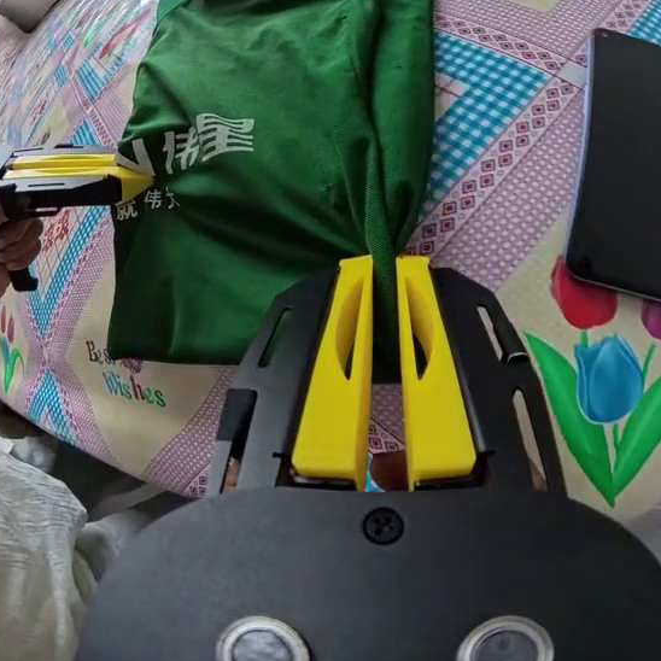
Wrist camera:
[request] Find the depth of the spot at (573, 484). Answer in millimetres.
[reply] 187
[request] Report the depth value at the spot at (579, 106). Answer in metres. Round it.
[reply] 0.17
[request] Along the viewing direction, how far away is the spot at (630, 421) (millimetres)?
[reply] 170
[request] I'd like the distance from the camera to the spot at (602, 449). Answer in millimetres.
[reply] 179
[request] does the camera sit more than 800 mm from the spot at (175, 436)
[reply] no
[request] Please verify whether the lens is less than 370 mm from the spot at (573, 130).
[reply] yes
